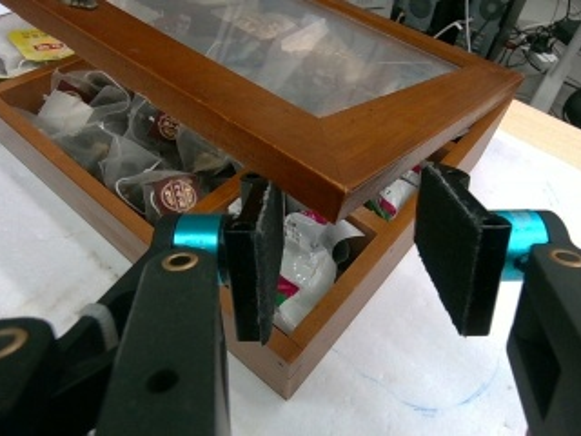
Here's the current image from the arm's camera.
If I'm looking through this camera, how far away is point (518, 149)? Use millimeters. 263 millimeters.
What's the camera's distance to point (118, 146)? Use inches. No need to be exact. 8 inches.
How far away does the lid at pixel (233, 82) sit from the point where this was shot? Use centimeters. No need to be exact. 11 centimeters.
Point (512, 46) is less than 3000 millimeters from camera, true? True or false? True.
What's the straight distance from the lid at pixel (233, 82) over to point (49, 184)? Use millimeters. 158 millimeters.
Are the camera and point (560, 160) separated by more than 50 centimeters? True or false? False.
